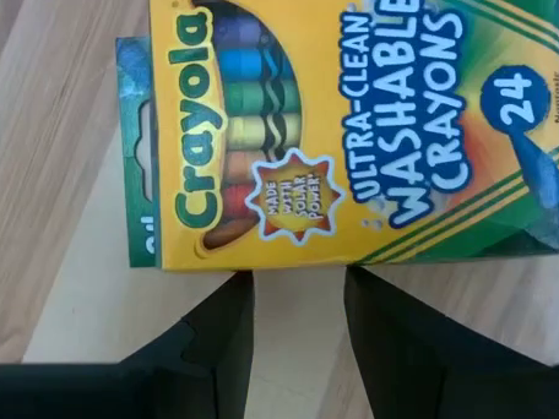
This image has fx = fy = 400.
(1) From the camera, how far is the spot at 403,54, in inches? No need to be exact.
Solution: around 4 in
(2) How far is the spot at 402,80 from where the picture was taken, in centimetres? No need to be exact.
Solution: around 10 cm
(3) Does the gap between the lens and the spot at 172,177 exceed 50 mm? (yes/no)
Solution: yes
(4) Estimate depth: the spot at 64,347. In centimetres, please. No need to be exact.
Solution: around 12 cm
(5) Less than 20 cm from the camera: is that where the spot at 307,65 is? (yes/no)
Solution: yes
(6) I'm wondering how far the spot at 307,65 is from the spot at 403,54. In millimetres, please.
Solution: around 24 mm
